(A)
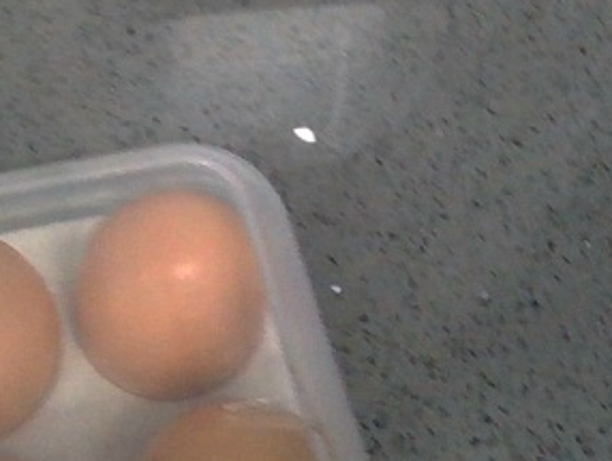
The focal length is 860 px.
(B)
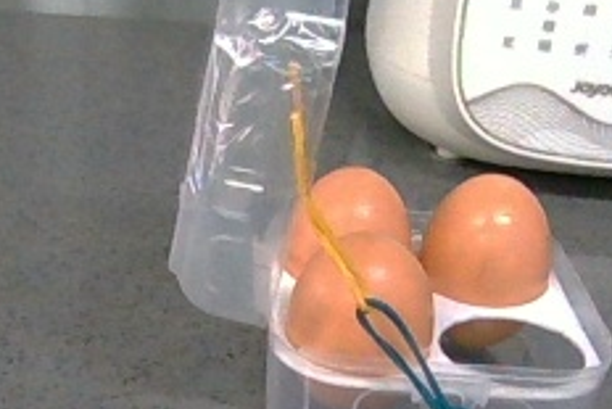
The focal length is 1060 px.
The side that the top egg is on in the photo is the right.
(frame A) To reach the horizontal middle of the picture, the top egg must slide right.
